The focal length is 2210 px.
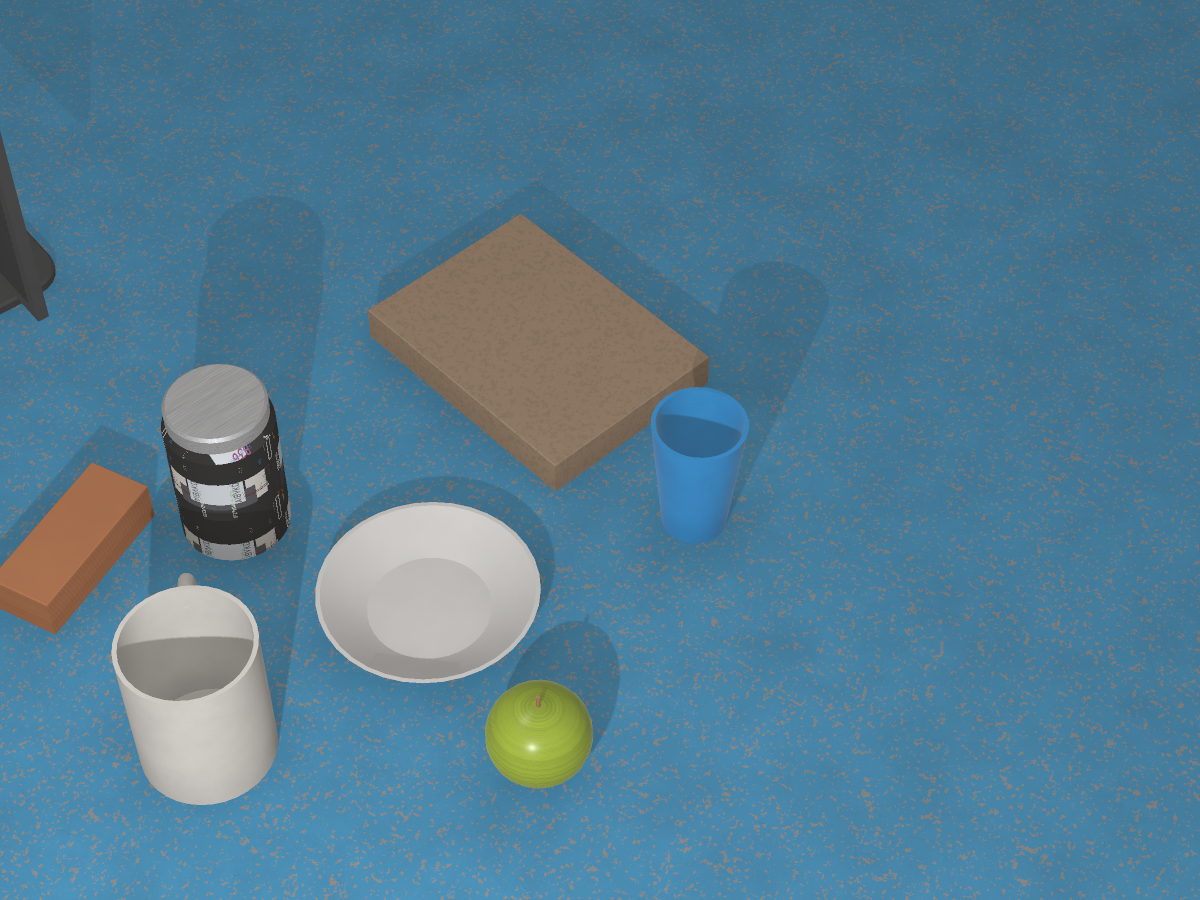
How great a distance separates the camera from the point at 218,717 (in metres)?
1.324

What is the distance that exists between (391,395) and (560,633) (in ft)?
0.808

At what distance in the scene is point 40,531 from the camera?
1487 mm

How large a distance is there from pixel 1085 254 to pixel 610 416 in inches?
16.43

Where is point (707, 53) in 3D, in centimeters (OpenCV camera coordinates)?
(9.1, -33.4, 186.5)

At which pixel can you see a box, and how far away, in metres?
[537,349], 1.604 metres

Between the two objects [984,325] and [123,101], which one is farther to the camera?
[123,101]

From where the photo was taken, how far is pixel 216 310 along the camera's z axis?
1.667 meters

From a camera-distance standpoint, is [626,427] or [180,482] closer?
[180,482]

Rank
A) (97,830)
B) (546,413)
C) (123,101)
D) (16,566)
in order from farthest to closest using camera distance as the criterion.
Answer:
(123,101) → (546,413) → (16,566) → (97,830)

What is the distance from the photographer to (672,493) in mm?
1486

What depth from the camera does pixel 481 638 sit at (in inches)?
57.76

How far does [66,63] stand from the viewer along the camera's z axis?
1.851 m

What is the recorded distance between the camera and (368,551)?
4.930 ft

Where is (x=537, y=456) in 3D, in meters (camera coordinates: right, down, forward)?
(-0.044, 0.005, 1.546)

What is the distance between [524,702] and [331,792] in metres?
0.140

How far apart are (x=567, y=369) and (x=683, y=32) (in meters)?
0.426

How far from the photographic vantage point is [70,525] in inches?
58.67
